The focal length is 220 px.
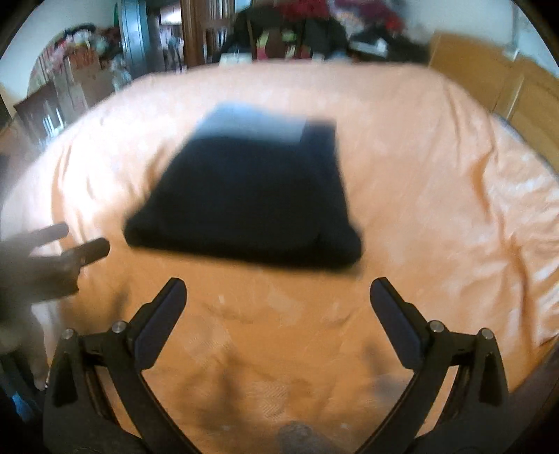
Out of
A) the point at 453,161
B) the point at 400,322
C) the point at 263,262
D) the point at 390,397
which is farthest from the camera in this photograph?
the point at 453,161

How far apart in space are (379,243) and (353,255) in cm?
4.3

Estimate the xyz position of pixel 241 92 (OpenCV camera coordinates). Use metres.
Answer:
(-0.110, -0.404, 0.565)

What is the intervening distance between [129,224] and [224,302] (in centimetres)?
16.0

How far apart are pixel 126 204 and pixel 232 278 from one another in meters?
0.212

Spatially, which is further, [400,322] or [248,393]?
[248,393]

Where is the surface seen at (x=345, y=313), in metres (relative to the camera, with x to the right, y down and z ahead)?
(0.061, 0.079, 0.178)

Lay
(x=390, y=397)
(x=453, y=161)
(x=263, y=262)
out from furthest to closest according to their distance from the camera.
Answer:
(x=453, y=161) → (x=263, y=262) → (x=390, y=397)

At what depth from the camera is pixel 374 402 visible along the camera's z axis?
0.404 feet

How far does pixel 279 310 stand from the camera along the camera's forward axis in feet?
0.597

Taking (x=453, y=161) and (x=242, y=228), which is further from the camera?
(x=453, y=161)

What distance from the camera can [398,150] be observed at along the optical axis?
1.219 feet

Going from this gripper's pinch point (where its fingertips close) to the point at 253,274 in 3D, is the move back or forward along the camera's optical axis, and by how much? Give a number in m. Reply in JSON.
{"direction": "forward", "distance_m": 0.075}

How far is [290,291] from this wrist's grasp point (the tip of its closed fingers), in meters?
0.069

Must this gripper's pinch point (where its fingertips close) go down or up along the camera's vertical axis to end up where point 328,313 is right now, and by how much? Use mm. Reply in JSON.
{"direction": "down", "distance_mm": 41}

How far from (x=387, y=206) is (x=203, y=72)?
110.3 centimetres

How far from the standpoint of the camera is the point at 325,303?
18.5 centimetres

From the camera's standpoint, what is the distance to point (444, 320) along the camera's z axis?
16.1 centimetres

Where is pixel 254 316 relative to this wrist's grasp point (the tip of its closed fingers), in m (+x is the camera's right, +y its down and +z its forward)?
(-0.021, 0.042, 0.049)

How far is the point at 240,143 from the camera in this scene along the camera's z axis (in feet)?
1.029

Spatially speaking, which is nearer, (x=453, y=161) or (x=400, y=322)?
(x=400, y=322)

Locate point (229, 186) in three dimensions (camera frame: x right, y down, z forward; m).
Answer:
(-0.059, -0.048, 0.257)

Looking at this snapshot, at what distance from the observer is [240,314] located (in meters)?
0.178

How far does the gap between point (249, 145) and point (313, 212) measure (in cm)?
15.3

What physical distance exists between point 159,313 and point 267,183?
0.208m

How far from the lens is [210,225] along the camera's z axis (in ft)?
0.743

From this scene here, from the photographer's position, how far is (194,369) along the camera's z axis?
14.3cm
